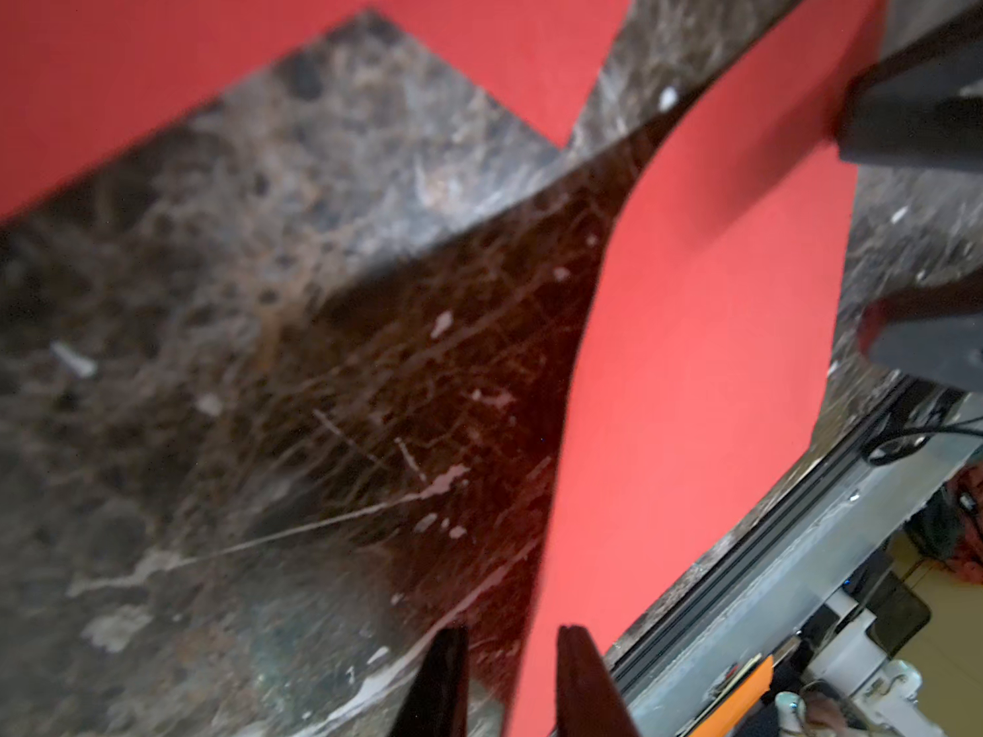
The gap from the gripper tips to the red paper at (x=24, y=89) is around 4 in.
